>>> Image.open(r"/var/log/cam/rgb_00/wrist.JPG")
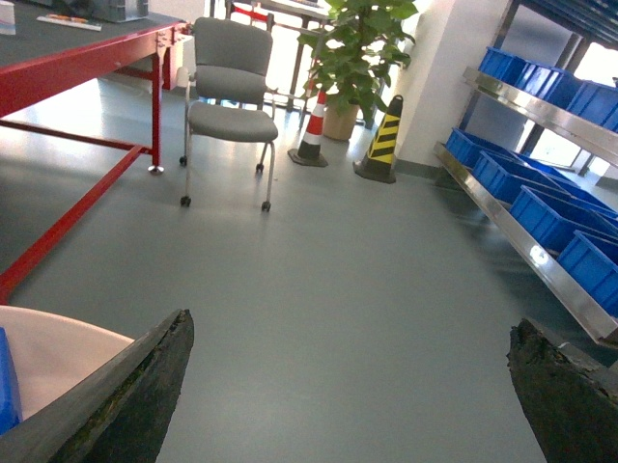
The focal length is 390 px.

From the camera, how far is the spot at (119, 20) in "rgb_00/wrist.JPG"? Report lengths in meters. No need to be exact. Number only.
1.8

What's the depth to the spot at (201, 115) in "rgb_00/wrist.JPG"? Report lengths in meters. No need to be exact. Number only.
2.0

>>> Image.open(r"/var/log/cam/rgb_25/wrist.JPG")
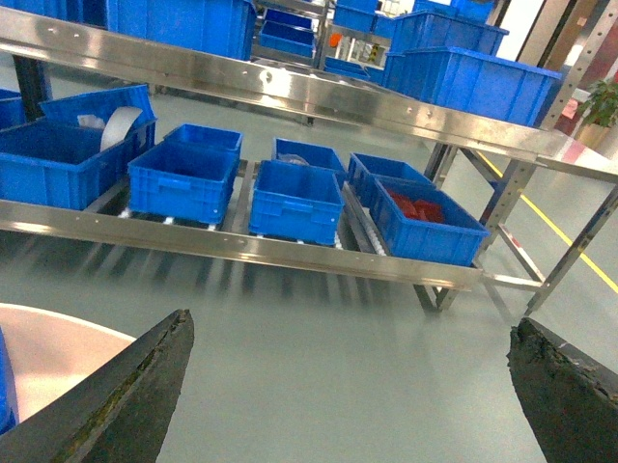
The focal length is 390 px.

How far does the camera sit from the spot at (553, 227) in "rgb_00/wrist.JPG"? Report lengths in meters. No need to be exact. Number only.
1.8

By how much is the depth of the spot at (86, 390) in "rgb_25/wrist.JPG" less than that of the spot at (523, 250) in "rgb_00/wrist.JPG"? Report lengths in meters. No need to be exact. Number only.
1.9

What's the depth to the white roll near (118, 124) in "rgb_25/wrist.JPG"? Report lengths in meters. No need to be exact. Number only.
1.5

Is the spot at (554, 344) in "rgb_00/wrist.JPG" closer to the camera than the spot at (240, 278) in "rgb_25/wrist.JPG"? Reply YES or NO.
YES

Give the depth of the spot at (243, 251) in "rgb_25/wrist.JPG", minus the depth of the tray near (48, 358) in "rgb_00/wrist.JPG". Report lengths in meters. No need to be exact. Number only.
1.1

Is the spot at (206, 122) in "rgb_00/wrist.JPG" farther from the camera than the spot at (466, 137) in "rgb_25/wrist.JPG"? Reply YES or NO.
YES

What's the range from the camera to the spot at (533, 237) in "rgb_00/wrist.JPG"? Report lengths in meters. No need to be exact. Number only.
1.9

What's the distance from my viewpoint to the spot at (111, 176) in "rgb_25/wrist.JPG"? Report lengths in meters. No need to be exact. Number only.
1.4

